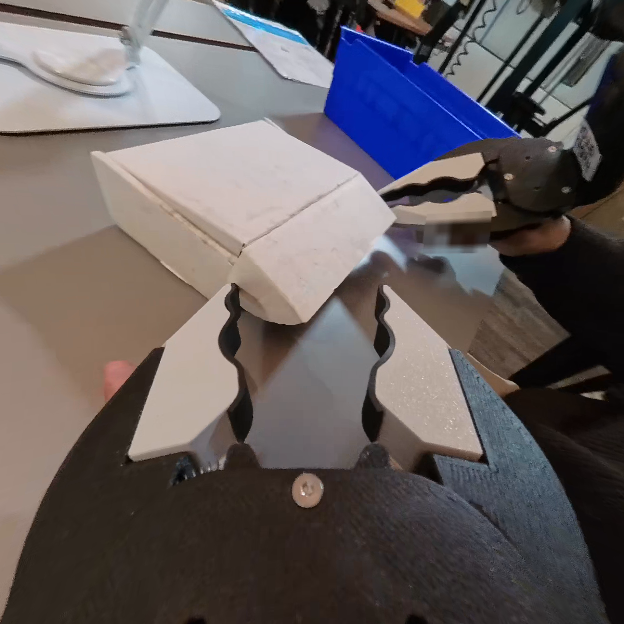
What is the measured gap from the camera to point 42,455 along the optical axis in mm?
115

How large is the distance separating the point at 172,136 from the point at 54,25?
0.672 ft

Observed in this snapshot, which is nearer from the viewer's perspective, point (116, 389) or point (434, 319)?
point (116, 389)

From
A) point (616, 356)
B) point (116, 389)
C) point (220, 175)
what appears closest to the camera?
point (116, 389)

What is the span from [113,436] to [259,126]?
0.242m

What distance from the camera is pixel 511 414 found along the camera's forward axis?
0.069 m

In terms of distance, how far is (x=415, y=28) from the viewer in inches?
100.43

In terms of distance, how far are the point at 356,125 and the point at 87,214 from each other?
39.7 centimetres

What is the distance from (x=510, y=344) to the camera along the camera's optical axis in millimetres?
1540

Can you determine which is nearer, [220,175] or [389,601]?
[389,601]

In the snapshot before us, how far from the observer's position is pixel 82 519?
0.049 meters

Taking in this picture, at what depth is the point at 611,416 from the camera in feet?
0.791

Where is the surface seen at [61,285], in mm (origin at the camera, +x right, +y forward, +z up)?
(-148, 155, 16)

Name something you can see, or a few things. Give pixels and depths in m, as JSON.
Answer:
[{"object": "blue bin", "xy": [405, 111], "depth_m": 0.356}, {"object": "white mailer box", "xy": [216, 202], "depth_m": 0.149}]

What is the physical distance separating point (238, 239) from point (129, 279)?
0.090 metres

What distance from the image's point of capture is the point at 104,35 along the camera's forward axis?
12.60 inches

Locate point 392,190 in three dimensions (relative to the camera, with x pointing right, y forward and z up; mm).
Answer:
(75, 243, 113)

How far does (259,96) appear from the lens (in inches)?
15.41
